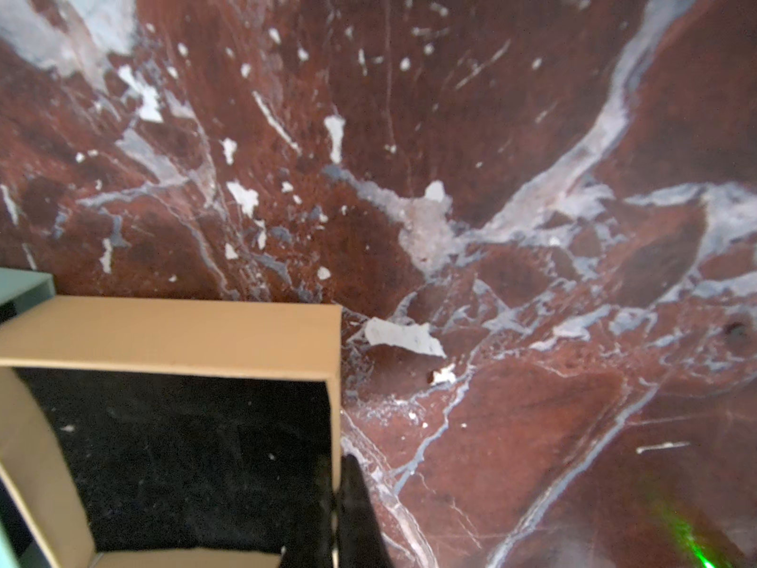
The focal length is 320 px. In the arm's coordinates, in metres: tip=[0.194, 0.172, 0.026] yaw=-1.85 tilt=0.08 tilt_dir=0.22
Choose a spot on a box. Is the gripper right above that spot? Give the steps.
Box: at (129, 338)
Where the gripper would land: (337, 413)
Error right in the image ~ -0.049 m
Error up in the image ~ 0.042 m
Image right, in the arm's axes = (cos(yaw), sin(yaw)) = (cos(-1.85), sin(-1.85)) = (-0.276, -0.961)
Image up, in the arm's axes = (-sin(yaw), cos(yaw)) = (0.961, -0.276)
Move = error right * image right + error up * image up = -0.049 * (-0.276, -0.961) + 0.042 * (0.961, -0.276) = (0.054, 0.035) m
New position = tip + move = (0.194, 0.172) + (0.054, 0.035) = (0.248, 0.207) m
Length of the move = sqrt(0.054**2 + 0.035**2) = 0.064 m
Lined up (within 0.02 m)? 0.064 >= 0.02, so no
